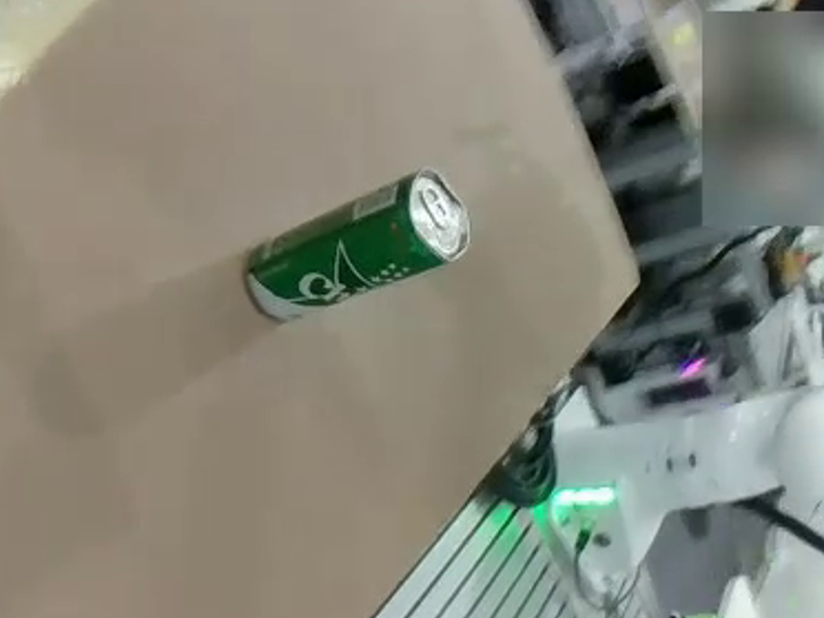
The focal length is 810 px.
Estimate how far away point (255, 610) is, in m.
0.436
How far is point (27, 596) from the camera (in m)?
0.330
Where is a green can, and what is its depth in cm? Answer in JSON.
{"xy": [410, 227], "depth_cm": 40.4}
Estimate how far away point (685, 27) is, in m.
2.341
